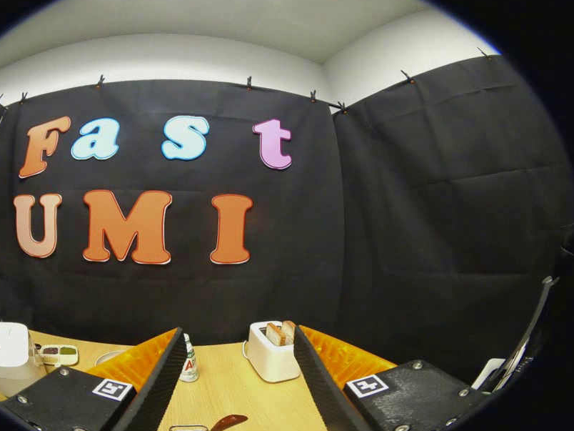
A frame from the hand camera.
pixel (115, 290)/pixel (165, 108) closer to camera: Pixel (115, 290)
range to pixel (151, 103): 31.0 inches
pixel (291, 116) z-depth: 42.9 inches
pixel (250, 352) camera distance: 24.1 inches
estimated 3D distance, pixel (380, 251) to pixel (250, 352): 26.9 inches
